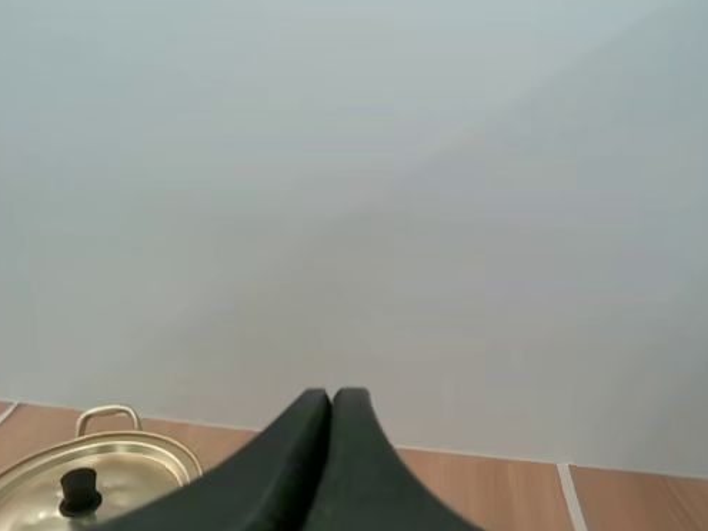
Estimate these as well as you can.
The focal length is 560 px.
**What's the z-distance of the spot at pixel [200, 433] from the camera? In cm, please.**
62.2 cm

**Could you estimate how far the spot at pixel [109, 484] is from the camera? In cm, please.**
44.2 cm

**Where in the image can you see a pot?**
[57, 511]

